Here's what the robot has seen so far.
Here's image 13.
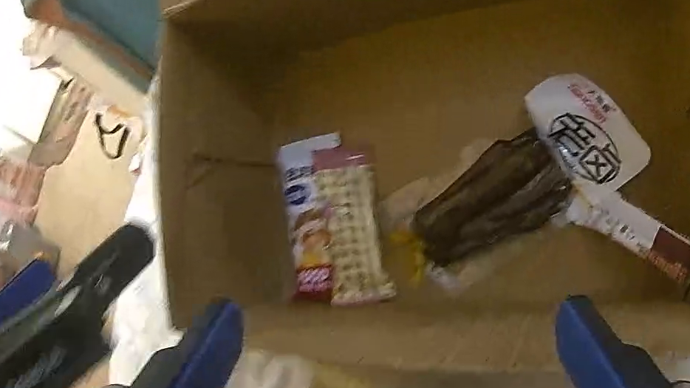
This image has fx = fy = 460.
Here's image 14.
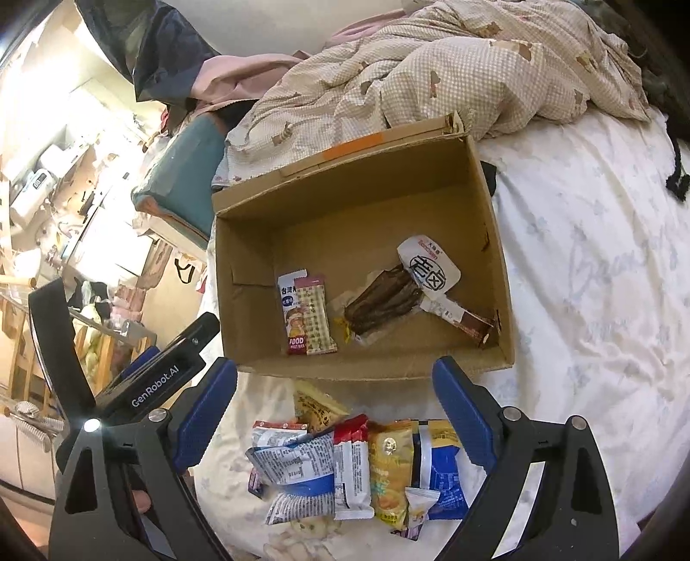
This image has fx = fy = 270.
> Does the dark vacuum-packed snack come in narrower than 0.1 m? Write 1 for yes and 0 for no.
1
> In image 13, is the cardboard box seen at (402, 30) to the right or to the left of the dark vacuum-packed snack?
left
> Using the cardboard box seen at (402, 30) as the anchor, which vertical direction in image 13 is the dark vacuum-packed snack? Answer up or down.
down
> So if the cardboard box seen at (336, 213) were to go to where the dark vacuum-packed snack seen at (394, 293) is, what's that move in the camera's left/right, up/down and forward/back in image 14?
right 0.062 m / down 0.100 m / back 0.045 m
